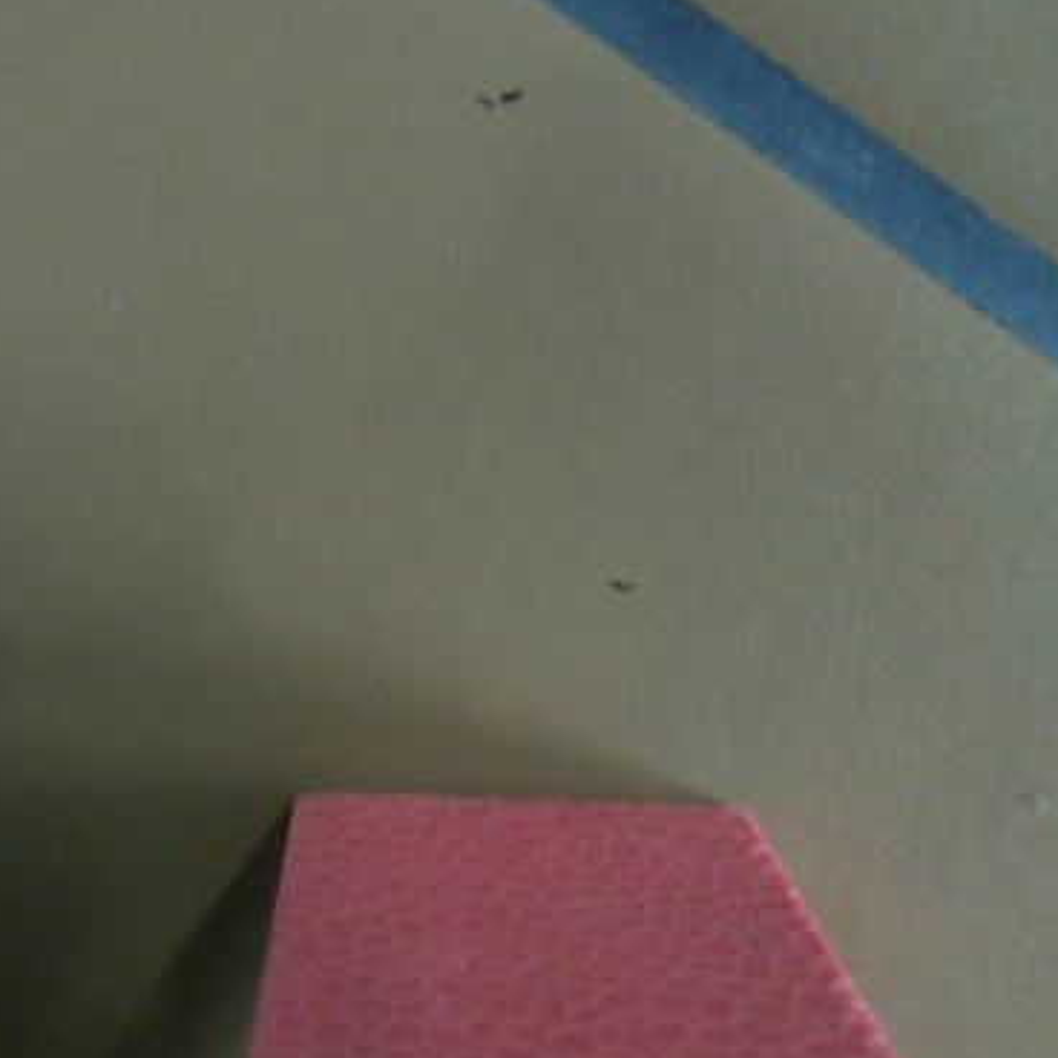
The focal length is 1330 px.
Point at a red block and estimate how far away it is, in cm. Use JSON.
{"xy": [501, 967], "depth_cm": 13.6}
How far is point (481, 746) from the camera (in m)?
0.179
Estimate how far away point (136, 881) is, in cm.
18.4
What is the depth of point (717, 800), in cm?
17.8
